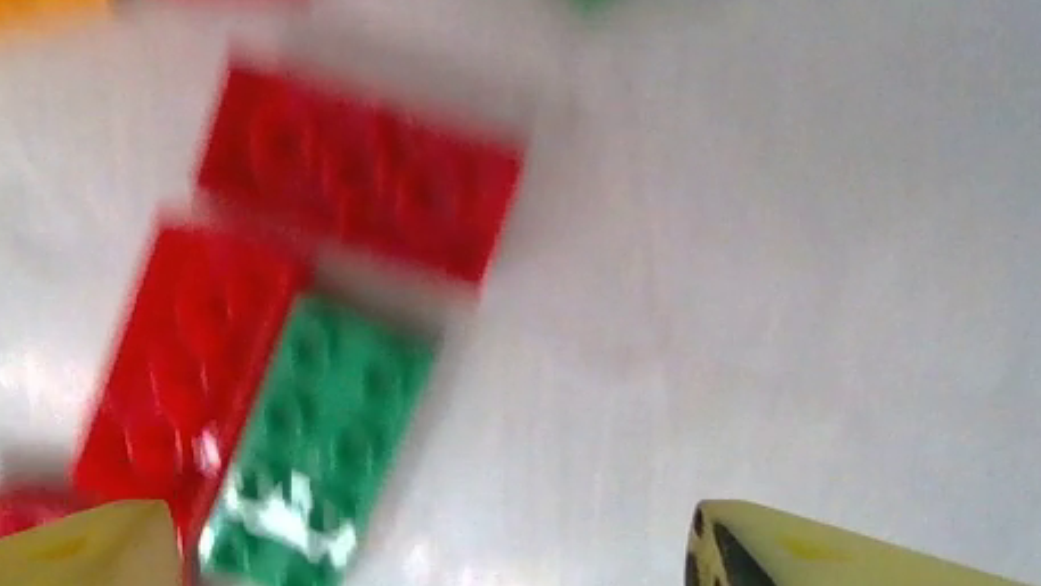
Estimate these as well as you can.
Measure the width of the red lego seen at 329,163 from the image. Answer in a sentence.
Side to side, the width of the red lego seen at 329,163 is about 3 centimeters.
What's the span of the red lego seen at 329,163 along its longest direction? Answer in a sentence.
Based on the photo, the length of the red lego seen at 329,163 is estimated at 6 centimeters.
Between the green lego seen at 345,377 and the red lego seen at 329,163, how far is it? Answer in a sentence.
The real-world distance between the red lego seen at 329,163 and the green lego seen at 345,377 is approximately 5 centimeters.
